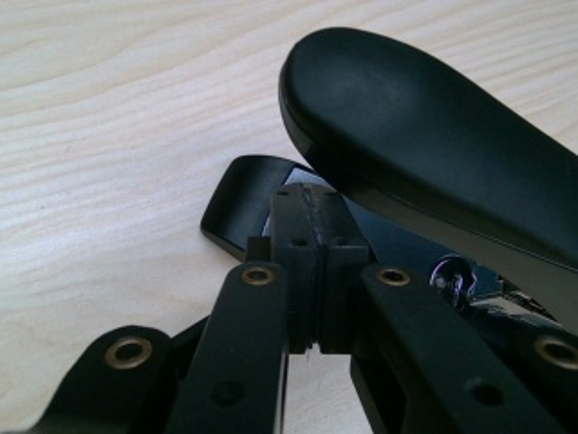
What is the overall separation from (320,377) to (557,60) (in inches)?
9.67

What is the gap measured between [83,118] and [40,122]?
0.057ft

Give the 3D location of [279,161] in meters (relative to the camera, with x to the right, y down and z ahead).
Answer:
(-0.004, -0.024, 0.168)

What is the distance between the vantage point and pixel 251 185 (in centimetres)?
16.3

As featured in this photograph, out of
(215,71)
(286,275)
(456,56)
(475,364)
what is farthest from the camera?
(456,56)

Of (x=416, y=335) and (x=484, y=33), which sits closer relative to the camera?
(x=416, y=335)

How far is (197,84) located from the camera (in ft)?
0.618

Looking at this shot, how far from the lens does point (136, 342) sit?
6.2 centimetres

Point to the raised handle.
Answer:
[472, 154]

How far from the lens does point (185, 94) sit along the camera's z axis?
185 mm

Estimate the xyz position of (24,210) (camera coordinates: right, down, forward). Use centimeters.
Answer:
(-10.6, -0.3, 15.2)

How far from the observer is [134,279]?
0.154m

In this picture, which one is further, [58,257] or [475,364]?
[58,257]

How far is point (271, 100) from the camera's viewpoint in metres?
0.195

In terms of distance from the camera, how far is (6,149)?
0.158m

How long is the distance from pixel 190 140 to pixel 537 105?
20.3 cm

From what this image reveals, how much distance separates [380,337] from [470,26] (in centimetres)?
24.4

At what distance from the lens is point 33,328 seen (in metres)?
0.141
